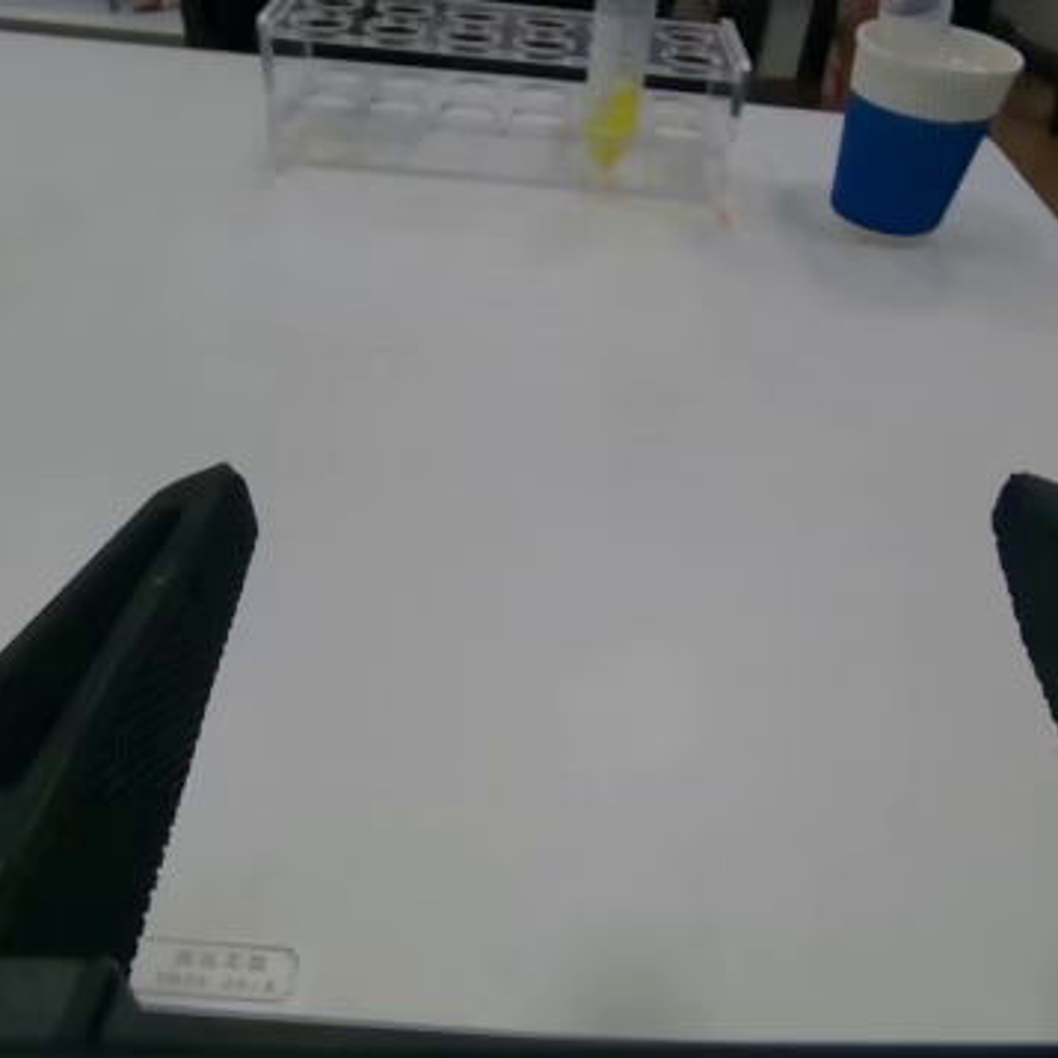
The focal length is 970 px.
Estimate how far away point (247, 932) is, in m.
0.215
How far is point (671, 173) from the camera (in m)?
0.516
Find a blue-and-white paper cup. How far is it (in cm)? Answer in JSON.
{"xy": [932, 84], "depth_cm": 43.3}
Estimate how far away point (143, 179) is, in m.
0.481
